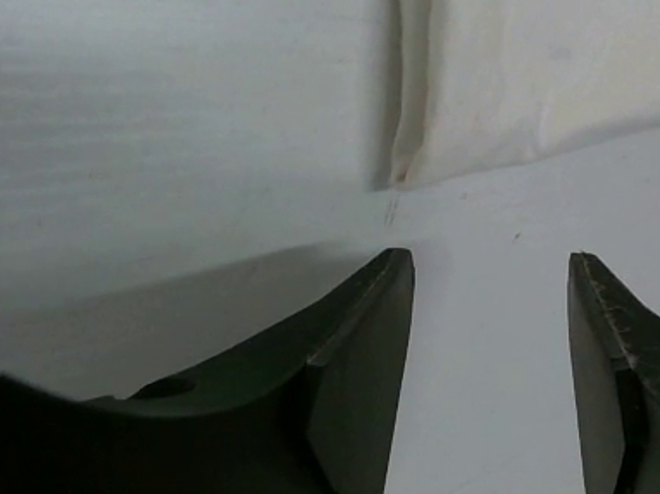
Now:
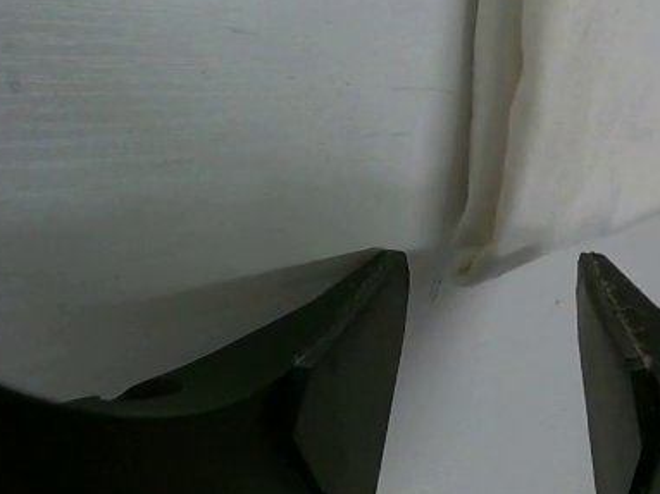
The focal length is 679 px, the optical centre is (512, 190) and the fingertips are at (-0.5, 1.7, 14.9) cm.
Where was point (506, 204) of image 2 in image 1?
[432, 108]
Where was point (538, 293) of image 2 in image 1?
[498, 226]
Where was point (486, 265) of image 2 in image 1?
[420, 167]
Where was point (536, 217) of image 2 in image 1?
[462, 120]
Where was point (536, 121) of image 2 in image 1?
[451, 26]
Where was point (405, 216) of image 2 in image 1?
[352, 138]
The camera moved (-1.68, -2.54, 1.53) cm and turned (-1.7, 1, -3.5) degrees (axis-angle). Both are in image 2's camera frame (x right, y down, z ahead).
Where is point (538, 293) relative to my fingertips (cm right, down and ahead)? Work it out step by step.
Same point in image 1: (498, 226)
Lens distortion: small
Corrected for the turn = (498, 226) rotated by (1.7, -1, 3.5) degrees = (485, 205)
Parallax in y = 205 - 293 = -88 px
Pixels from centre = 205 - 190 = 15 px
Depth = (focal length × move down - pixels from centre × move ahead) / parallax = (679 × (-2.54) - 15 × 1.53) / (-88) = (-1724.66 - 22.95) / (-88) = -1747.61 / (-88) = 19.9 cm
Right of the camera = (x - centre x) × depth / focal length = (538 - 512) × 19.9 / 679 = 0.8 cm
Down from the camera = (y - centre y) × depth / focal length = (293 - 190) × 19.9 / 679 = 3.0 cm
Offset = (right, down, depth) - fingertips = (0.8, 3.0, 19.9) - (-0.5, 1.7, 14.9) = (1.3, 1.3, 5.0) cm
Between the fingers? no
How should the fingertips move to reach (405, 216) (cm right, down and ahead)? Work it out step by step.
Same point in image 1: (352, 138)
Lens distortion: small
Corrected for the turn = (352, 138) rotated by (1.7, -1, 3.5) degrees = (343, 107)
Parallax in y = 107 - 216 = -109 px
Pixels from centre = 107 - 190 = -83 px
Depth = (focal length × move down - pixels from centre × move ahead) / parallax = (679 × (-2.54) - (-83) × 1.53) / (-109) = (-1724.66 - (-126.99)) / (-109) = -1597.67 / (-109) = 14.7 cm
Right of the camera = (x - centre x) × depth / focal length = (405 - 512) × 14.7 / 679 = -2.3 cm
Down from the camera = (y - centre y) × depth / focal length = (216 - 190) × 14.7 / 679 = 0.6 cm
Offset = (right, down, depth) - fingertips = (-2.3, 0.6, 14.7) - (-0.5, 1.7, 14.9) = (-1.8, -1.1, -0.2) cm
Between the fingers? maybe
